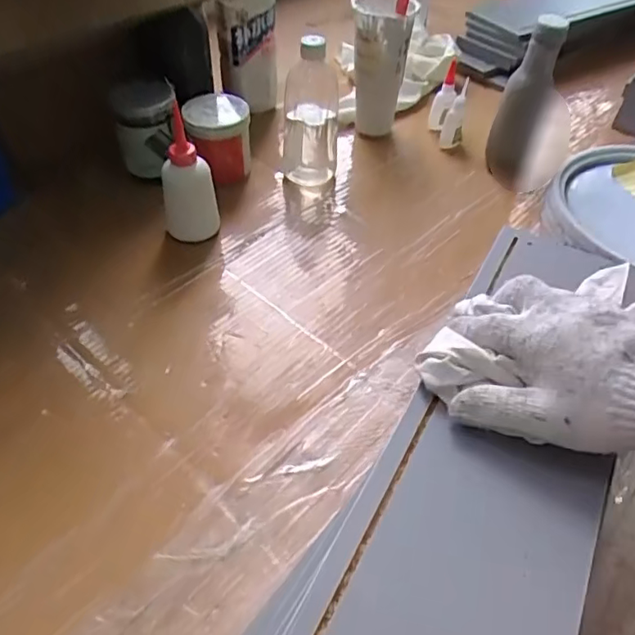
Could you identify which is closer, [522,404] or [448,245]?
[522,404]

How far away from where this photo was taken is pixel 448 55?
106.2 cm

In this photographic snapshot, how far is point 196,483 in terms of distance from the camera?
48.0 cm

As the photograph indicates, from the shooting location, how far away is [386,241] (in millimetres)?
852

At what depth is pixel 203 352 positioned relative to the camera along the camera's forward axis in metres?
0.584

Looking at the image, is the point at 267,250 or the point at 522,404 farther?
the point at 267,250

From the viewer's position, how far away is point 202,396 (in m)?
0.543

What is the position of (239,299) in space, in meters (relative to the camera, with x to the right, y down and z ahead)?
(-0.087, -0.020, 0.630)

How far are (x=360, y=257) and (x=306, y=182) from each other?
0.166m

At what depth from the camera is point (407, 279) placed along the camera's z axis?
66.0cm

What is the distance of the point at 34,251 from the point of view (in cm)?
67.8

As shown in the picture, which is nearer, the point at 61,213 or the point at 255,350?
the point at 255,350

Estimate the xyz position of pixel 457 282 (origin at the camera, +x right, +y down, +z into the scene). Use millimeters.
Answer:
(166, -41, 670)

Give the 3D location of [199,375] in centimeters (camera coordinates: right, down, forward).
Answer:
(-11.9, 5.8, 56.6)

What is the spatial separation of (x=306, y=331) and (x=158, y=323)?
0.165 metres

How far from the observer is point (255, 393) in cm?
54.8

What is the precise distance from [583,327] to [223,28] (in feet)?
2.440

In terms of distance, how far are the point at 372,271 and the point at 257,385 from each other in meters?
0.216

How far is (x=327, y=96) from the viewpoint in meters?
0.775

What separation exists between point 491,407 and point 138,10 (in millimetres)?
672

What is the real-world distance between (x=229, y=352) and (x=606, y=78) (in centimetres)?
117.2

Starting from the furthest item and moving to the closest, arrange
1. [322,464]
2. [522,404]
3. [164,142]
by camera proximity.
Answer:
[164,142] > [322,464] > [522,404]

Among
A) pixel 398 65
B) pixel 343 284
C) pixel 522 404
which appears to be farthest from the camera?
pixel 398 65
